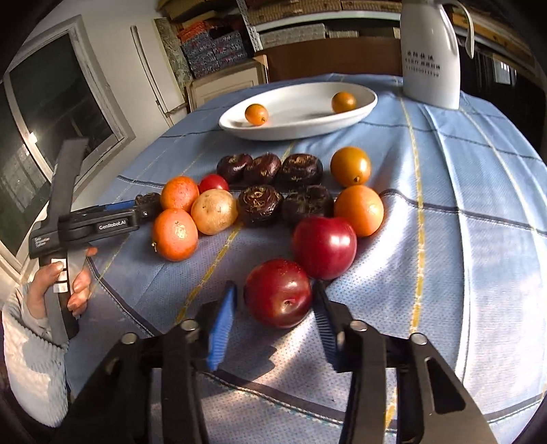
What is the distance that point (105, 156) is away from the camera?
3.070 ft

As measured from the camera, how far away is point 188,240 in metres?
0.16

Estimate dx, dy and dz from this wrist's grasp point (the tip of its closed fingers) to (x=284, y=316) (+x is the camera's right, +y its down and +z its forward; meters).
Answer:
(0.004, 0.006, -0.028)

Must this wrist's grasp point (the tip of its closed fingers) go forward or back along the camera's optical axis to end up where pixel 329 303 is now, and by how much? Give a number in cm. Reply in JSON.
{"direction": "back", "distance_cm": 3.6}

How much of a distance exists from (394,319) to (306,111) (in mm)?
342

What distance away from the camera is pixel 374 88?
0.37 meters

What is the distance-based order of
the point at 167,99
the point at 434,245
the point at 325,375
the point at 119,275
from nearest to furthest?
the point at 325,375 → the point at 434,245 → the point at 119,275 → the point at 167,99

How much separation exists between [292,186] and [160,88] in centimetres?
154.3

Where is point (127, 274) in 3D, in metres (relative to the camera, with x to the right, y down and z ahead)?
(-0.159, 0.045, 0.183)

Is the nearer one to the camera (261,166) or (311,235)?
(311,235)

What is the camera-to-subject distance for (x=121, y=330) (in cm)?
13.9

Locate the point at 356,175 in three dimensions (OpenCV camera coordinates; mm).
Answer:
(67, -47, 160)

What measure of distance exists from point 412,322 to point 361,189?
93 millimetres

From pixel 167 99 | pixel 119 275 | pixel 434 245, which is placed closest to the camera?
pixel 434 245

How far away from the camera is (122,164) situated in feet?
3.32

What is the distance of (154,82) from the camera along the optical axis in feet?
3.29

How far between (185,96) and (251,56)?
1.950ft

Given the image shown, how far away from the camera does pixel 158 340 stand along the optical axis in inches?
2.76

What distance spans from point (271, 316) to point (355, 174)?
0.419ft

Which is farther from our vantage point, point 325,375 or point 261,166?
point 261,166

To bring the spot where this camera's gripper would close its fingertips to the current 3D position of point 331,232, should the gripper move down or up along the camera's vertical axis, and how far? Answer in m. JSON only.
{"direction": "up", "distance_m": 0.037}

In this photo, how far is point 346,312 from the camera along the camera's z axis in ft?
0.28

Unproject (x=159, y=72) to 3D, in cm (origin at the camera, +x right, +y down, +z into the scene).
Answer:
(-81.6, -112.9, 99.4)

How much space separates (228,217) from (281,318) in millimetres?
102

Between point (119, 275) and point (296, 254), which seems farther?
point (119, 275)

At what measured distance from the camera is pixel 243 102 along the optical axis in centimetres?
35.6

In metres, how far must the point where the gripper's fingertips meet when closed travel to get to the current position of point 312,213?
0.06
